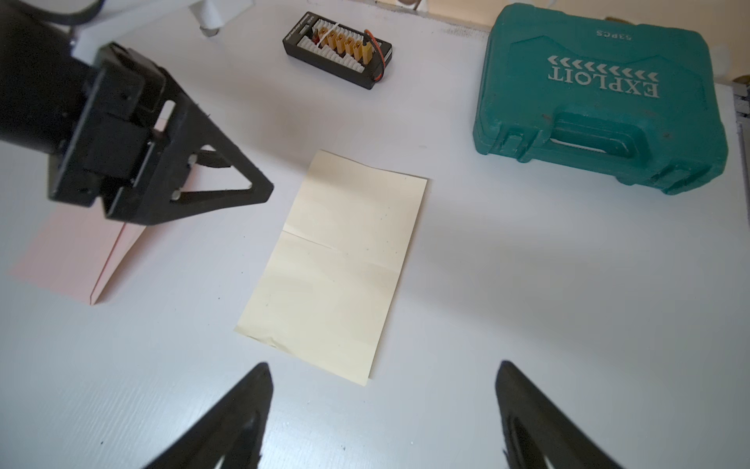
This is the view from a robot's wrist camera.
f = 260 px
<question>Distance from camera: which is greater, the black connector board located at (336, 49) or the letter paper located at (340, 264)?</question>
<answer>the black connector board</answer>
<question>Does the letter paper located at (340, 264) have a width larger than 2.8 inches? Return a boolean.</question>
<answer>true</answer>
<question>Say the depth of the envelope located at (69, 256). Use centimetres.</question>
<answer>around 29.4 centimetres</answer>
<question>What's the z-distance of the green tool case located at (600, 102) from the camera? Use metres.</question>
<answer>around 0.275 metres</answer>
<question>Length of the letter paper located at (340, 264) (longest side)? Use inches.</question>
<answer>around 8.4 inches</answer>
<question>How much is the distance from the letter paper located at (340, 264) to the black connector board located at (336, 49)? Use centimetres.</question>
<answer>around 28.7 centimetres</answer>
